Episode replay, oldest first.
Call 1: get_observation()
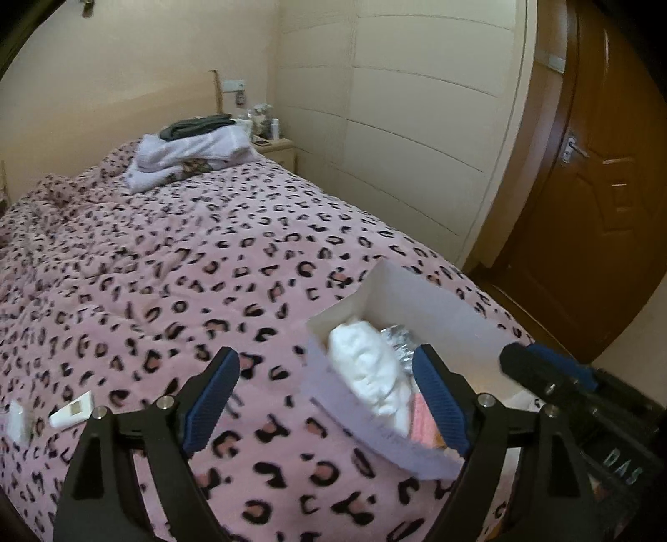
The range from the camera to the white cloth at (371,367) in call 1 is 18.8cm.
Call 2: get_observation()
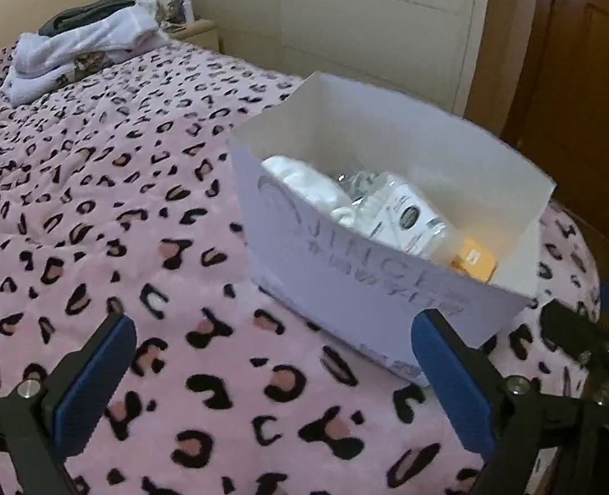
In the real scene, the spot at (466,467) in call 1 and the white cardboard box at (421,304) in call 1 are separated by 20.2cm, point to point.
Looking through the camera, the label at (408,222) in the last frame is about 23.6cm away.
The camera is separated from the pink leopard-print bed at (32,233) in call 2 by 35.1cm.
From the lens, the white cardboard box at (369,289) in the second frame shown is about 20.1cm away.
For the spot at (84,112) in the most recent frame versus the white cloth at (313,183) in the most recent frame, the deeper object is the spot at (84,112) in the most recent frame.
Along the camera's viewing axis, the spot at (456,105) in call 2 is 92.7cm out.
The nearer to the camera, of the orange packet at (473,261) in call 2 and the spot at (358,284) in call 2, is the spot at (358,284) in call 2.
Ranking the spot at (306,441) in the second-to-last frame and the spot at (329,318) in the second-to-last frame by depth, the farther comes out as the spot at (306,441) in the second-to-last frame.
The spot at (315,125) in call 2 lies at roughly 27.7cm from the camera.
